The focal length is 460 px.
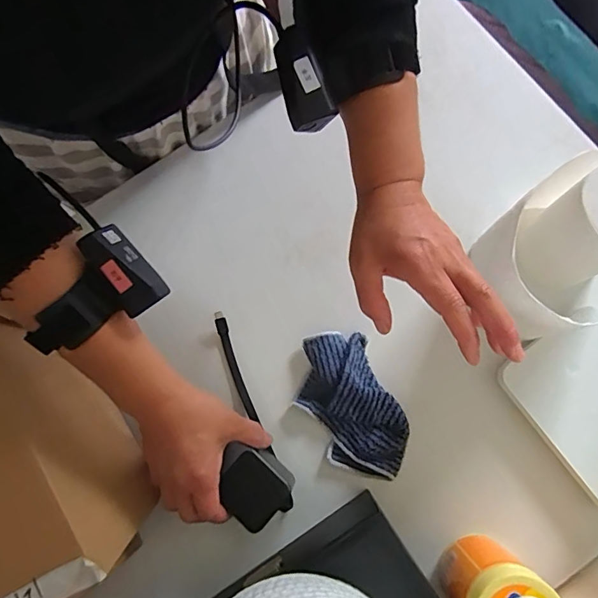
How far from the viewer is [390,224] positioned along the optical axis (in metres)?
0.328

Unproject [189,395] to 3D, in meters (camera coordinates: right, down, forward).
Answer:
(-0.091, 0.080, 0.383)

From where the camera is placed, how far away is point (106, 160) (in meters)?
0.514

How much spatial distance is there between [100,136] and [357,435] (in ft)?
1.285

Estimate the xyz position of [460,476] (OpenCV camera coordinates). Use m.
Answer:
(0.161, 0.176, 0.460)

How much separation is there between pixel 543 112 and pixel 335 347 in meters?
0.360

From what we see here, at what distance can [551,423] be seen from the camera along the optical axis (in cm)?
43.5

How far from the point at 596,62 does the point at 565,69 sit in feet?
0.127

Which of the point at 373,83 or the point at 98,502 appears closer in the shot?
the point at 373,83

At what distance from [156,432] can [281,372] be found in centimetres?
14.9

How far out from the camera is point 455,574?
0.406 meters

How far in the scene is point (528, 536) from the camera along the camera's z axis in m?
0.438

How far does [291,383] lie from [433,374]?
5.72 inches

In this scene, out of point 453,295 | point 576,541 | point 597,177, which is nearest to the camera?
point 453,295

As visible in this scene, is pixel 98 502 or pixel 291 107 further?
pixel 98 502

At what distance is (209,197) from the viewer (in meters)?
0.520

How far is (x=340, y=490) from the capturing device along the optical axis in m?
0.456

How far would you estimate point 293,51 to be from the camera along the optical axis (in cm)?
32.4

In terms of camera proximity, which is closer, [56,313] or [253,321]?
[56,313]

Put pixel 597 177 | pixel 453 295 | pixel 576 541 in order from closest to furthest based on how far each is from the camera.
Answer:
pixel 453 295 → pixel 597 177 → pixel 576 541

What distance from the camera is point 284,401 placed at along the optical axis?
473 millimetres

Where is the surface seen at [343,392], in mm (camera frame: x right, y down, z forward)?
(43, 91, 448)

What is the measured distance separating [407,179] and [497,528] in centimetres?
34.2
